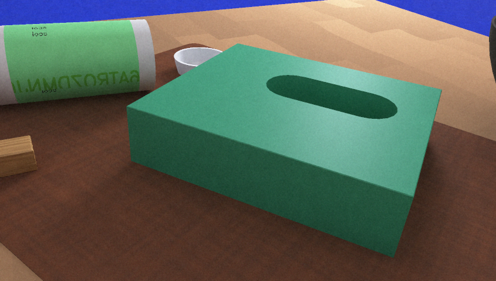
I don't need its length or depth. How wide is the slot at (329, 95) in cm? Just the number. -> 4.8
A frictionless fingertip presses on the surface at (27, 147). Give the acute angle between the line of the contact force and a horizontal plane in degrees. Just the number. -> 89
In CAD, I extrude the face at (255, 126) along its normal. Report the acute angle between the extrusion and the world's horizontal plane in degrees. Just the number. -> 90
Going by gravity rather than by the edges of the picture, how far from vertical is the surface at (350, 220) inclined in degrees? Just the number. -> 0
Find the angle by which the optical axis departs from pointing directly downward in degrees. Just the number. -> 59
